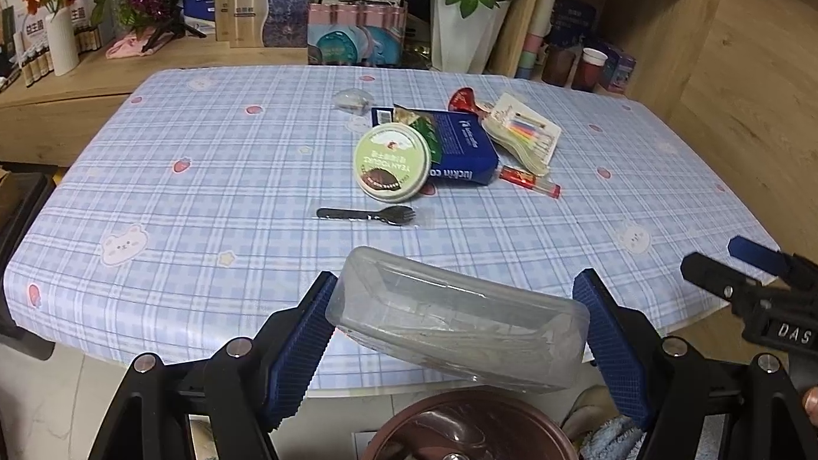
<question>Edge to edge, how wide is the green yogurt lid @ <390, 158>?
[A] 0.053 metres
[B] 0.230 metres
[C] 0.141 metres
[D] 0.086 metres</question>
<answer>D</answer>
